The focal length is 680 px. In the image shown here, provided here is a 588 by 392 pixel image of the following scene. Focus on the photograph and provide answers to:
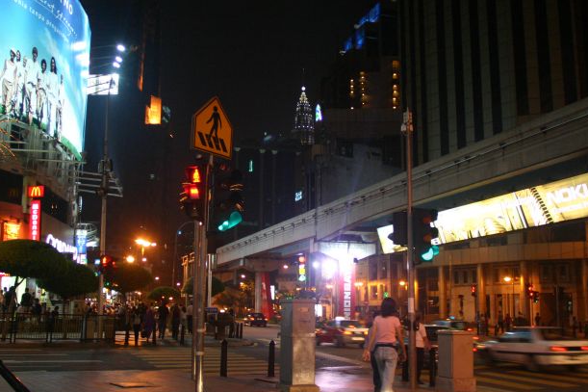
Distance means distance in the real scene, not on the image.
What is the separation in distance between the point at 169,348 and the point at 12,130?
32.3 m

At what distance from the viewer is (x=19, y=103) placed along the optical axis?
50.4 meters

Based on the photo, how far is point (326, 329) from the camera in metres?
32.8

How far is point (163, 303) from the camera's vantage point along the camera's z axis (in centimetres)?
3532

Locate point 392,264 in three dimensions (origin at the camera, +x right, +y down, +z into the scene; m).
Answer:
(11.32, 7.87, 79.26)

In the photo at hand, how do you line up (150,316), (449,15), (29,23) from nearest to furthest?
(150,316), (29,23), (449,15)

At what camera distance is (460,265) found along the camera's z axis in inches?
2669

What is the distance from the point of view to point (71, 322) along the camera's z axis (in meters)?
29.9

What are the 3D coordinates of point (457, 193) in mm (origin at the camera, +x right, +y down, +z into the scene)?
(6507, -118, 27299)

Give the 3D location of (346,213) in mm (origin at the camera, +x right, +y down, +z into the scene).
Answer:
(3041, 992, 39395)

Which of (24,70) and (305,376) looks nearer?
(305,376)

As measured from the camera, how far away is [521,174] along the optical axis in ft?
77.5

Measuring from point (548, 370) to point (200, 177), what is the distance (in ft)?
47.1

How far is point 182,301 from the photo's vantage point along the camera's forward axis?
260 feet

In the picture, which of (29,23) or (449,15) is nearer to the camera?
(29,23)

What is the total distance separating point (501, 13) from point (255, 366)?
60.9 metres

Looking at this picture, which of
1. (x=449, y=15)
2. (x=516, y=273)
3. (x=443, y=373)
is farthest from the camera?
(x=449, y=15)

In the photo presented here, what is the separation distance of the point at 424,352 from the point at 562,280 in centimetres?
4310

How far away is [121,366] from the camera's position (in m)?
19.2

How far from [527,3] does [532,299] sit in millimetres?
32515

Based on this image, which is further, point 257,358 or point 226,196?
point 257,358

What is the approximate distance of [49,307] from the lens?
4661 cm

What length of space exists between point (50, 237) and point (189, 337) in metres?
21.5
